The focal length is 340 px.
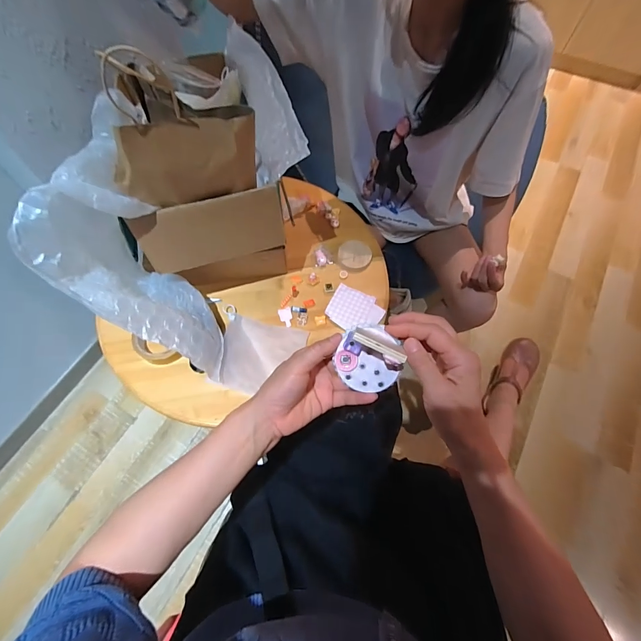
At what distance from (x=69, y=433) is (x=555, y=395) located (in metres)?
1.537

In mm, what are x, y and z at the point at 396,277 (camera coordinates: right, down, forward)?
(237, -132, 1055)

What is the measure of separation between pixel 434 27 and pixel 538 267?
991 mm

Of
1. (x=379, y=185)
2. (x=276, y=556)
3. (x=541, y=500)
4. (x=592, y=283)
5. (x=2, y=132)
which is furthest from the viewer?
(x=592, y=283)

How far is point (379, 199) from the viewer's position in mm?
868

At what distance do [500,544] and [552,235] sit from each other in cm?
134.1

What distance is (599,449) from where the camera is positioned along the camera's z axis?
1.008 m

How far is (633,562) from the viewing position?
888 mm

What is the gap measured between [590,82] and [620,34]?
18.5 cm

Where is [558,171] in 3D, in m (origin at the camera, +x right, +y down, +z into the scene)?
(0.997, -0.623, 1.427)

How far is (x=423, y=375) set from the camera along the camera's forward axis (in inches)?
13.35

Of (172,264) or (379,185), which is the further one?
(379,185)

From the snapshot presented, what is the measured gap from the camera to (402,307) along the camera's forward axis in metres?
1.092

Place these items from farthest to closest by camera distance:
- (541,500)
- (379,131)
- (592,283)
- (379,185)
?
1. (592,283)
2. (541,500)
3. (379,185)
4. (379,131)

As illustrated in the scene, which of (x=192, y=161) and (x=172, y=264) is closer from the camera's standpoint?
(x=192, y=161)

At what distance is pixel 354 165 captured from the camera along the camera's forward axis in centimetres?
80.6

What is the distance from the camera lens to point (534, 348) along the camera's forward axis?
0.993m

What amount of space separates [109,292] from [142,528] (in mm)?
282

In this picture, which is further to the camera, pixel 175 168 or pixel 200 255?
pixel 200 255

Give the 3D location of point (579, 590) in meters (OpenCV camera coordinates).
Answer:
(0.221, 0.230, 0.291)

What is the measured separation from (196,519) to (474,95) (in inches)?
29.16

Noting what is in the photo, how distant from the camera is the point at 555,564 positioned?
0.291m

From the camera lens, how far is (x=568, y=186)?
1394 millimetres
